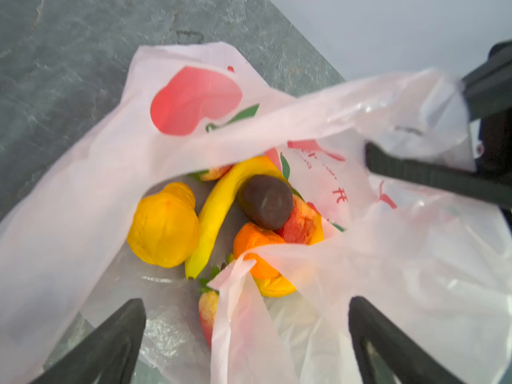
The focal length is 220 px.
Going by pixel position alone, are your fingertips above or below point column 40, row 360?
The fingertips appear above point column 40, row 360 in the picture.
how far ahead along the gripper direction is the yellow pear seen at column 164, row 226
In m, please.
0.074 m along the approach axis.
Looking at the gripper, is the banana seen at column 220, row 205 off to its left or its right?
For the banana seen at column 220, row 205, it's left.
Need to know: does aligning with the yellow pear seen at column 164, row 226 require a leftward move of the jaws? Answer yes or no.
Yes
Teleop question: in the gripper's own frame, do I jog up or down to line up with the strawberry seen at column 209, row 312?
It's down.
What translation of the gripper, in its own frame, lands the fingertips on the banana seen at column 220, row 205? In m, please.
The gripper should go 0.021 m to the left, 0.027 m down and 0.130 m forward.
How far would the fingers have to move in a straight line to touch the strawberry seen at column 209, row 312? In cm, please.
About 11.9 cm.
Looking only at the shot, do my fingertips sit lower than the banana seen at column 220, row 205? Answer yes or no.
Yes.
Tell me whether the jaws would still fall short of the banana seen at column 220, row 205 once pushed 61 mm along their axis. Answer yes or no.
Yes
